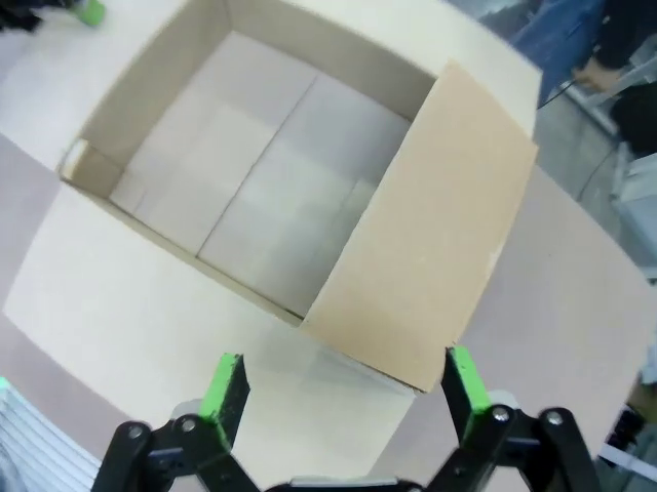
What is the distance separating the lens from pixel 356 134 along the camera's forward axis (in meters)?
0.39

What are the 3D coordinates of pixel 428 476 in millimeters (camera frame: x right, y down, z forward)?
(116, 259, 370)

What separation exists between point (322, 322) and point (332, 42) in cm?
26.9

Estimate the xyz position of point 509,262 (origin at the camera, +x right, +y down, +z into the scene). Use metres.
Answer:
(0.209, 0.010, 0.398)

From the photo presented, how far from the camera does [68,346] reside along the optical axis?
24.2cm

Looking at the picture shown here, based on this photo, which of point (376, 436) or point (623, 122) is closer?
point (376, 436)

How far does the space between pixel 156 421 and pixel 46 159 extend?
0.776 feet

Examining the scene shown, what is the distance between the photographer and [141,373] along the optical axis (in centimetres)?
24.8

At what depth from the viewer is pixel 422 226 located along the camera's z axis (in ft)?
0.83

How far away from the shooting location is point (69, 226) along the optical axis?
0.25 m

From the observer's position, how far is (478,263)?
27.6 centimetres

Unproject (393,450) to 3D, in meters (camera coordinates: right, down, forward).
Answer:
(0.071, 0.217, 0.368)

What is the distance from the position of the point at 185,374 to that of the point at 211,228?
158 millimetres

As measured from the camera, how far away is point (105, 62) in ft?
0.83

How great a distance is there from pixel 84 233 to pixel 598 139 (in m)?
1.92

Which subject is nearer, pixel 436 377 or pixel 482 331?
pixel 436 377

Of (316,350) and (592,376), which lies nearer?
(316,350)

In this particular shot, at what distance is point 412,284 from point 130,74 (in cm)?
29.3

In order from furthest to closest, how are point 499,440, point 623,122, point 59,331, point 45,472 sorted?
point 623,122, point 45,472, point 59,331, point 499,440

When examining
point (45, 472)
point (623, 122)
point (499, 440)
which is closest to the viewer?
point (499, 440)

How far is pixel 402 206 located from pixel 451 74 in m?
0.12

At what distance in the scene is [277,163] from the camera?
0.37 m

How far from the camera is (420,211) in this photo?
253 mm
